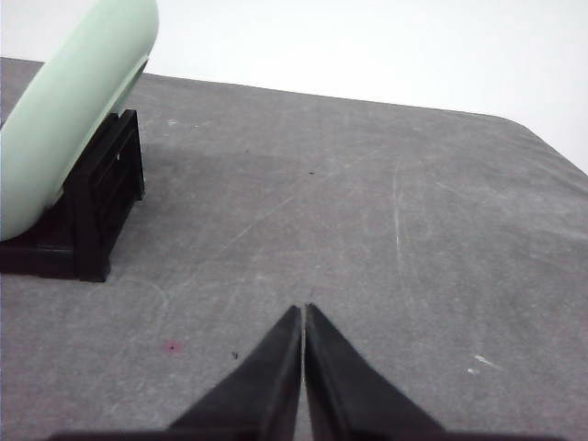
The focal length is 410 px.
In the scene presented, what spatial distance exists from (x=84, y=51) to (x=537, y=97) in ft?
2.390

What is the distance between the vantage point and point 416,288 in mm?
317

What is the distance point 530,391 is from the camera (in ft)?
0.824

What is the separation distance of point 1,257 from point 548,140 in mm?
820

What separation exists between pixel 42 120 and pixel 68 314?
122 millimetres

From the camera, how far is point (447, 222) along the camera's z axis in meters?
0.404

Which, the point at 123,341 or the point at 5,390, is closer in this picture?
the point at 5,390

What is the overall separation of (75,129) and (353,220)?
24.3 centimetres

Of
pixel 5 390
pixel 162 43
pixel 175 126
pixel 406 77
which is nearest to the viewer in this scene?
pixel 5 390

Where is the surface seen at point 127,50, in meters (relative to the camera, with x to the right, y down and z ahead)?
(-0.094, -0.091, 0.225)

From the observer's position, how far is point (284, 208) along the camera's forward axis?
0.388 meters

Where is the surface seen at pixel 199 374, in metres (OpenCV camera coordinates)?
(-0.057, 0.086, 0.232)

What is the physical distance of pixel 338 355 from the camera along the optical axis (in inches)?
3.59

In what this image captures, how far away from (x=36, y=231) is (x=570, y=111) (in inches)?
31.76

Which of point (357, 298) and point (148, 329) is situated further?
point (357, 298)

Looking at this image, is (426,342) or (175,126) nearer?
(426,342)

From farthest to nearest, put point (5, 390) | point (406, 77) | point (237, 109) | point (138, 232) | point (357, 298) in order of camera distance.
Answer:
point (406, 77) → point (237, 109) → point (138, 232) → point (357, 298) → point (5, 390)

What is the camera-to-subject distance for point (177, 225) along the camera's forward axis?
0.344 metres

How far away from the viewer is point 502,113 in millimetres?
724

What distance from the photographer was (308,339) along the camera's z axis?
0.335 feet

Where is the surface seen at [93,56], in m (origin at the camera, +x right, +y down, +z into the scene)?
(-0.102, -0.080, 0.204)

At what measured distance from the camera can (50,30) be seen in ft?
2.058

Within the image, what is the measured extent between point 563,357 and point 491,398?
73 mm
